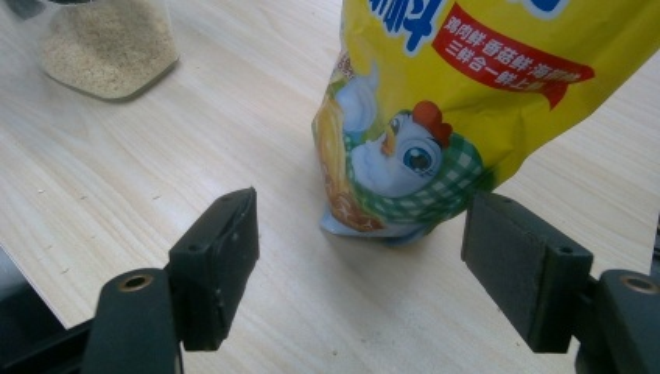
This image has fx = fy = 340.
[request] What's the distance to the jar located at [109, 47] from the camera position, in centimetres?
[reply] 22.1 centimetres
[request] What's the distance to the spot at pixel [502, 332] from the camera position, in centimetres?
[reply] 16.2 centimetres
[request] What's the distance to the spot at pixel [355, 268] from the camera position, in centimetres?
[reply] 17.4 centimetres
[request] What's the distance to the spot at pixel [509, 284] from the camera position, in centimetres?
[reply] 8.0 centimetres
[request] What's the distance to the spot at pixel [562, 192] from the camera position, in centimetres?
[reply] 22.2 centimetres
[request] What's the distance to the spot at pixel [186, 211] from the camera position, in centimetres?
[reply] 18.4 centimetres
